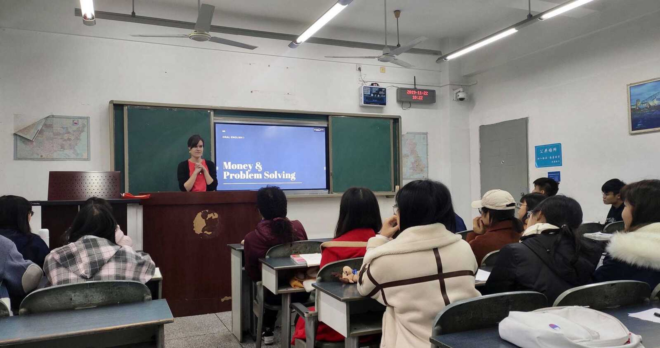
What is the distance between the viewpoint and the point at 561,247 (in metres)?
1.83

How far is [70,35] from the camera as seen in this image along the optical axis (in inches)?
194

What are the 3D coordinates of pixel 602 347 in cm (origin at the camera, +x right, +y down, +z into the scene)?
(71, 45, 115)

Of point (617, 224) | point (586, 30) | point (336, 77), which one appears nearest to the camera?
point (617, 224)

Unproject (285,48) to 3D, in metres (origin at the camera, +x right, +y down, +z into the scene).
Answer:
(-0.60, -1.70, 5.97)

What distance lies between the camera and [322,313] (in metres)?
2.07

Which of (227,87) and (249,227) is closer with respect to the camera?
(249,227)

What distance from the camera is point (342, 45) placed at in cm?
631

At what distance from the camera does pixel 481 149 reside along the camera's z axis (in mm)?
6797

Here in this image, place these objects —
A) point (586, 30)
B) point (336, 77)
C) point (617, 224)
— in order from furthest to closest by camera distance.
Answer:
point (336, 77) → point (586, 30) → point (617, 224)

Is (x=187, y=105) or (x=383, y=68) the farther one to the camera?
(x=383, y=68)

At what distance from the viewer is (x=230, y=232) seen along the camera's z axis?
4164mm

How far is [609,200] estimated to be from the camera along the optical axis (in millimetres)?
4488

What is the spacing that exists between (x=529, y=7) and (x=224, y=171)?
13.5ft

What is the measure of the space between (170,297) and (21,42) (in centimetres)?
325

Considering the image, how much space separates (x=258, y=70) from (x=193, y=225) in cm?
257

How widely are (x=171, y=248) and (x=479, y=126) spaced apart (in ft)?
16.2

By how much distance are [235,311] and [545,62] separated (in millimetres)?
4953

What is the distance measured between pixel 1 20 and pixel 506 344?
565cm

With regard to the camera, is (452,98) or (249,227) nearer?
(249,227)

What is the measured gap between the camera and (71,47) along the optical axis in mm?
4930

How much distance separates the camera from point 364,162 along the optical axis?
20.8ft

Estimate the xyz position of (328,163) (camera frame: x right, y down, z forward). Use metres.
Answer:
(-0.02, -0.15, 6.12)
